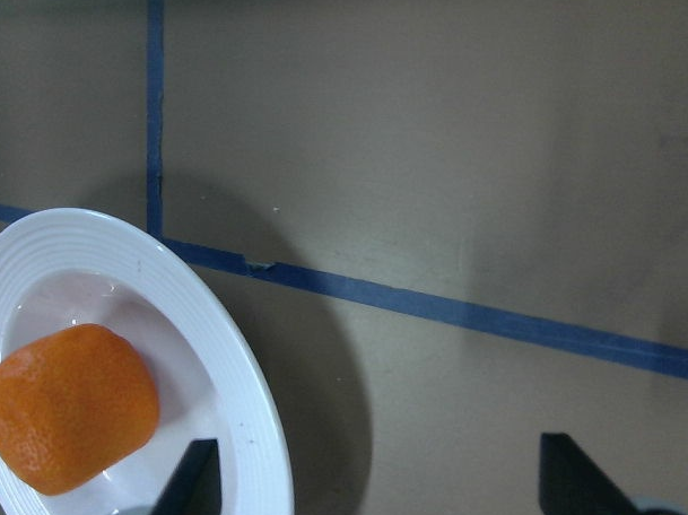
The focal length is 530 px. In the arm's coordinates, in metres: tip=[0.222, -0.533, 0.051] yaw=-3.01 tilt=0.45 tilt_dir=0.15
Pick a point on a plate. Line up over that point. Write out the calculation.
Plate: at (66, 267)
Spot straight below the gripper: (427, 389)
Error right in the picture ≈ -0.166 m
Error up in the picture ≈ 0.046 m
Picture right, in the arm's axes = (cos(yaw), sin(yaw)) = (cos(-3.01), sin(-3.01)) = (-0.991, -0.131)
Picture up, in the arm's axes = (-sin(yaw), cos(yaw)) = (0.131, -0.991)
Move = error right × picture right + error up × picture up = -0.166 × (-0.991, -0.131) + 0.046 × (0.131, -0.991) = (0.171, -0.024) m
Goal = tip + move = (0.222, -0.533) + (0.171, -0.024) = (0.393, -0.557) m
Length of the move = √(0.171² + (-0.024)²) = 0.173 m
Lined up before the move (within 0.02 m)? 0.173 ≥ 0.02, so no
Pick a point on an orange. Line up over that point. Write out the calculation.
Orange: at (70, 404)
Spot straight below the gripper: (427, 389)
Error right in the picture ≈ -0.139 m
Error up in the picture ≈ -0.008 m
Picture right, in the arm's axes = (cos(yaw), sin(yaw)) = (cos(-3.01), sin(-3.01)) = (-0.991, -0.131)
Picture up, in the arm's axes = (-sin(yaw), cos(yaw)) = (0.131, -0.991)
Move = error right × picture right + error up × picture up = -0.139 × (-0.991, -0.131) + (-0.008) × (0.131, -0.991) = (0.137, 0.026) m
Goal = tip + move = (0.222, -0.533) + (0.137, 0.026) = (0.359, -0.507) m
Length of the move = √(0.137² + 0.026²) = 0.139 m
Lined up before the move (within 0.02 m)? 0.139 ≥ 0.02, so no
